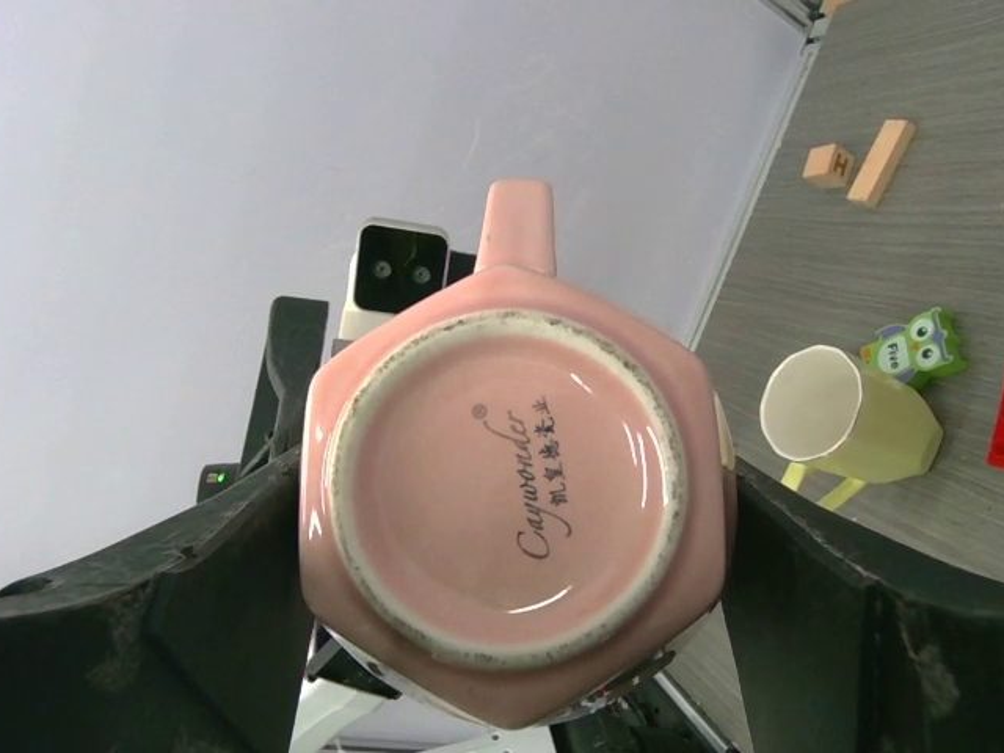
* **width (the pink mug):** 2.4 in
* **the pale yellow cup width:** 4.0 in
* **closer to viewer the pink mug vs the pale yellow cup:** the pink mug
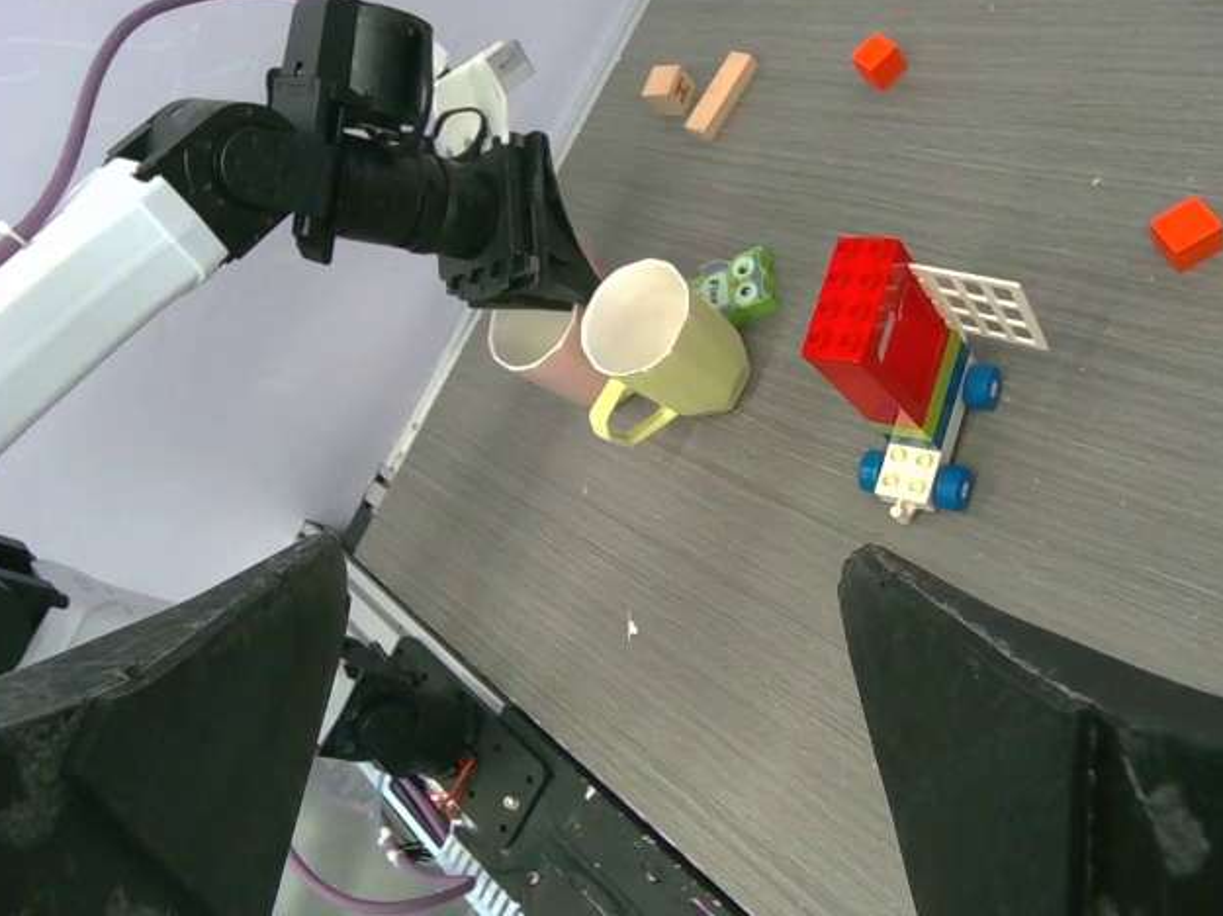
* **width (the pale yellow mug near column 662, row 343):** 3.6 in
